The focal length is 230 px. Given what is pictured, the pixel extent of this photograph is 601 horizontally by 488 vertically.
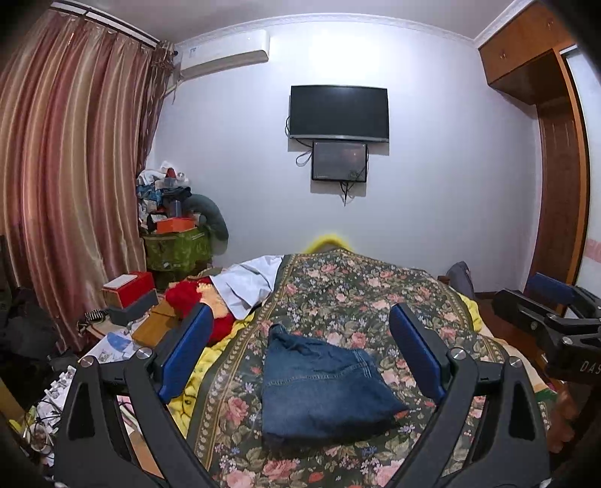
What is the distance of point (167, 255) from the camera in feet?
4.96

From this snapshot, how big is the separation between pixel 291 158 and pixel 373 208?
0.73 metres

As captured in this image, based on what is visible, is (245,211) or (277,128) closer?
(277,128)

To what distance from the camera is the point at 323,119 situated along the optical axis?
151.8cm

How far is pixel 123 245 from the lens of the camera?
4.489 feet

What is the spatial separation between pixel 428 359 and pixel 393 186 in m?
1.74

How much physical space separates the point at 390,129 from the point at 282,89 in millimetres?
902

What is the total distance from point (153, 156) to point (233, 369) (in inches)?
86.90

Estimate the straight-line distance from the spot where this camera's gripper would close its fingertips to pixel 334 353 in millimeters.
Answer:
385

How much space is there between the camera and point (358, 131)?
4.928ft

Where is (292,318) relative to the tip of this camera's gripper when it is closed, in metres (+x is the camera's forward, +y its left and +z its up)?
(0.526, 0.025, -0.193)

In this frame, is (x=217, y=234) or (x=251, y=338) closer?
(x=251, y=338)

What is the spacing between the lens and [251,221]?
185.1 cm

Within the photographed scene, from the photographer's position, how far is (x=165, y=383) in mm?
60

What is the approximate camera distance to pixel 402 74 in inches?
54.00

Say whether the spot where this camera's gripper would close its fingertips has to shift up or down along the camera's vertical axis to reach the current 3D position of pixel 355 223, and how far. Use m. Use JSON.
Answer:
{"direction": "up", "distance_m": 0.179}

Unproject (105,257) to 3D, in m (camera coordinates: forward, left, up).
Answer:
(1.259, 1.456, -0.115)

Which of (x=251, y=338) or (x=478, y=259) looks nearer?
(x=251, y=338)

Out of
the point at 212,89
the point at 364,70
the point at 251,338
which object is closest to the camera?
the point at 251,338

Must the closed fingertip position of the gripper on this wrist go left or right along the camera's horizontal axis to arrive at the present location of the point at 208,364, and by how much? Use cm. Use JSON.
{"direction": "left", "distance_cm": 21.6}

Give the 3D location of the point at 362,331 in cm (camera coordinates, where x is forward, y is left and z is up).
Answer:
(59.6, -17.1, -25.0)

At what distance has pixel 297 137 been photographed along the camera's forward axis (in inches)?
62.27

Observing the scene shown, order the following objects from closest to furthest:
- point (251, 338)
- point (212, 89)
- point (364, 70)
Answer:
point (251, 338) < point (364, 70) < point (212, 89)

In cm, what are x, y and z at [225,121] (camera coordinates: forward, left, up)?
(167.9, 62.9, 100.7)

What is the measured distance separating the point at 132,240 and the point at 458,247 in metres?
2.64

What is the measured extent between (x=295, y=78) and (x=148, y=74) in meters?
1.38

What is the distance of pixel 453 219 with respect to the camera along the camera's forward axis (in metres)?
1.59
